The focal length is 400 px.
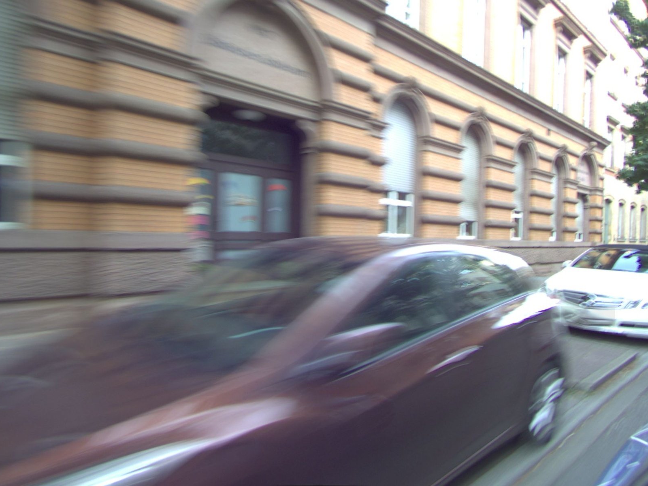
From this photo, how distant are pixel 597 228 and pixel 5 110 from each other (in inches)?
846

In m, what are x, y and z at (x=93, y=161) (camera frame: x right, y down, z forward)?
(-3.03, -1.02, 5.23)

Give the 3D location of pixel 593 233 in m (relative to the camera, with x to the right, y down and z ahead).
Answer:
(12.52, -0.43, 18.77)

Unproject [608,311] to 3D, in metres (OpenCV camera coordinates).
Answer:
(4.09, 0.95, 5.83)

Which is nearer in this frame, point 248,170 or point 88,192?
point 88,192

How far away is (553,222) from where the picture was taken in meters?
16.1

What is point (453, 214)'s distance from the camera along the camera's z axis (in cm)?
1079

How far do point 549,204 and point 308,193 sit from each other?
11.1 m

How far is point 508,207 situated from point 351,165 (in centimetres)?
720

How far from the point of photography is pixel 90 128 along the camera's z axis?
5213mm

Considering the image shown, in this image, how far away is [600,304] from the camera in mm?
5963

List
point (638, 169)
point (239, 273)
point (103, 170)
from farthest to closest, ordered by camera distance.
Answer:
point (638, 169) → point (103, 170) → point (239, 273)

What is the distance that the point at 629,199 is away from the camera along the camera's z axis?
2201 centimetres

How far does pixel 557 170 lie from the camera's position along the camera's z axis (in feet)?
53.1

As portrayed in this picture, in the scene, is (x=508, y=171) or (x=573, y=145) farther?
(x=573, y=145)

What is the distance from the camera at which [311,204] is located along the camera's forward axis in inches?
303

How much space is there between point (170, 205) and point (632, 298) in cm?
668

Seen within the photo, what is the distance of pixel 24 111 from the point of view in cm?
488

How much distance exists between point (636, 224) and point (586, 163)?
886 cm

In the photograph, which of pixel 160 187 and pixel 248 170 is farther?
pixel 248 170

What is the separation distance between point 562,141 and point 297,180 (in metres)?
12.6

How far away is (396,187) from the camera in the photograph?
9780 millimetres

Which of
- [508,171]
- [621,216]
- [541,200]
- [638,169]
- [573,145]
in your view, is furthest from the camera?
[621,216]
